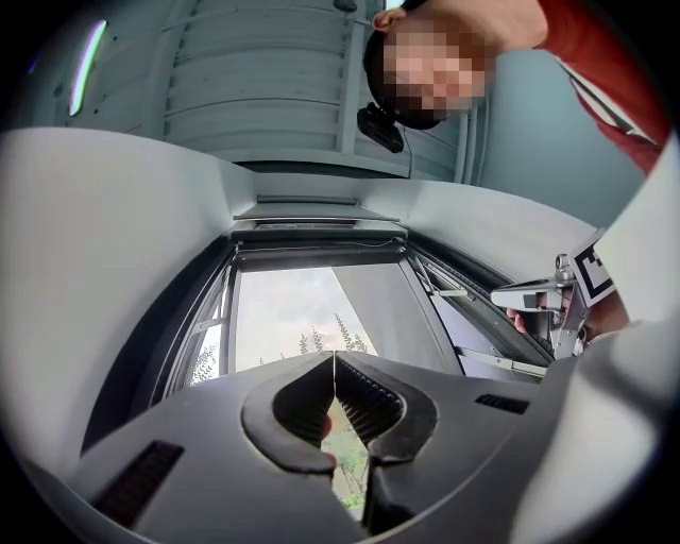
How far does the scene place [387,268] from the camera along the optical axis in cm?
73.0

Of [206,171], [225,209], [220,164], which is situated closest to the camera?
[206,171]

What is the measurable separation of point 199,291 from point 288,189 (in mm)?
1036

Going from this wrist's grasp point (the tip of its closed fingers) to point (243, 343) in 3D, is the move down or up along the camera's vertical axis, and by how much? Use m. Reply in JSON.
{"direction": "down", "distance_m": 0.146}

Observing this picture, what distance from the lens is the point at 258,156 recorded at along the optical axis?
97.2cm

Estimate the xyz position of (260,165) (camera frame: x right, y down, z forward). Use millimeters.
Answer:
(-589, -801, 1025)

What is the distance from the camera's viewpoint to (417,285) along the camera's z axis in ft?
1.956

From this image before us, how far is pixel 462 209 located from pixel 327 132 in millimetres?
1387

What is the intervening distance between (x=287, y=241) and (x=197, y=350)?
40.3 centimetres

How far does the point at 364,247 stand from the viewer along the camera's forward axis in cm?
60.7

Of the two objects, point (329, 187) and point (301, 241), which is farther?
point (329, 187)

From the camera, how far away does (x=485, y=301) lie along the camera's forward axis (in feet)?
1.135

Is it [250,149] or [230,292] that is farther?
[250,149]

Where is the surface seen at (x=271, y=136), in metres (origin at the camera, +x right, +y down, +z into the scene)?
(-0.576, -1.155, 1.089)

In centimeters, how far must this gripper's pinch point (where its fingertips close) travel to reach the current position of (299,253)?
47.4

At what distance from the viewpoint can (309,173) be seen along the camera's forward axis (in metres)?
1.060

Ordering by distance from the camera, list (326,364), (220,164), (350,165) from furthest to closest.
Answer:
(350,165), (220,164), (326,364)

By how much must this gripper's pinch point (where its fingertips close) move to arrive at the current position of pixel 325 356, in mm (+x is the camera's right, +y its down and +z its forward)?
(-17, 4, -10)

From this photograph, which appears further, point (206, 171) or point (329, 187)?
point (329, 187)

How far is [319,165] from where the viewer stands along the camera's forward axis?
45.14 inches

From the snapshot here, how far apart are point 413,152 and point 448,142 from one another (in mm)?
605

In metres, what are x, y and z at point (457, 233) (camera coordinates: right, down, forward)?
(0.418, -0.134, 0.488)

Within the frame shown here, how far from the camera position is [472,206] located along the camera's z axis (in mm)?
413

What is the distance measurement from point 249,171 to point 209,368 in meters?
0.903

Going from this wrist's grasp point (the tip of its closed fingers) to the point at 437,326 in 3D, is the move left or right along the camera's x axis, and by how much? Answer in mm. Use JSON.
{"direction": "right", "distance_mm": 336}

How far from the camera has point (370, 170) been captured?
1.260 m

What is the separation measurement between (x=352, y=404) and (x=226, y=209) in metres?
0.631
